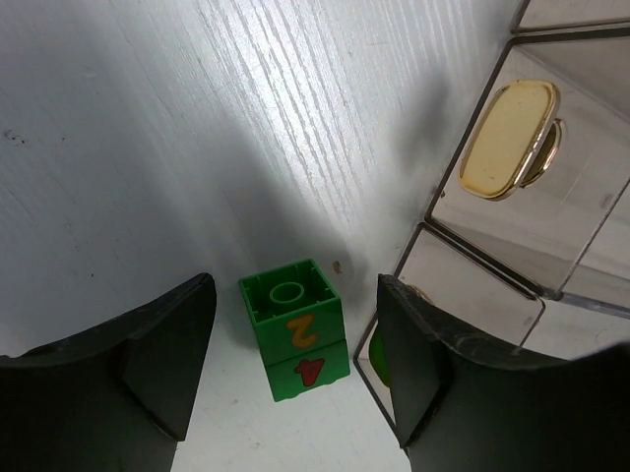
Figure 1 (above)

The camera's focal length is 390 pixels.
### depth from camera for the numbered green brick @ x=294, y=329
~12.6cm.

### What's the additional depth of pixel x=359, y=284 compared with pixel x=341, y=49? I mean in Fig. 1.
~4.4cm.

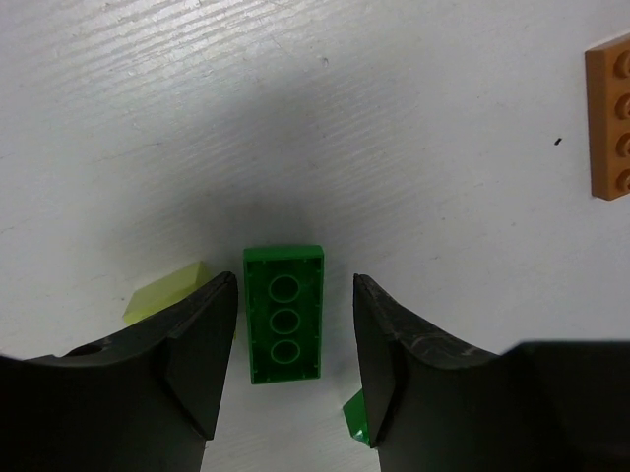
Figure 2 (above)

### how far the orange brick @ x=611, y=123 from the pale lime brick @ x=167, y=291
~18.6cm.

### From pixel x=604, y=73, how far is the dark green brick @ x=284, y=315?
~15.6cm.

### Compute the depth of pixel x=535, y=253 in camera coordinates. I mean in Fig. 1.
~20.3cm.

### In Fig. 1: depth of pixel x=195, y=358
~12.5cm.

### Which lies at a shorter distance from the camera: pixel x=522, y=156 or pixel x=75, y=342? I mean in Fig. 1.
Pixel x=75, y=342.

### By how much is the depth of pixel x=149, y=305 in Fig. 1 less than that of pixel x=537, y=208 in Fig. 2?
6.6cm.

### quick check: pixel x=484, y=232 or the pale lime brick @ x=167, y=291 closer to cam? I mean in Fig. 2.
The pale lime brick @ x=167, y=291.

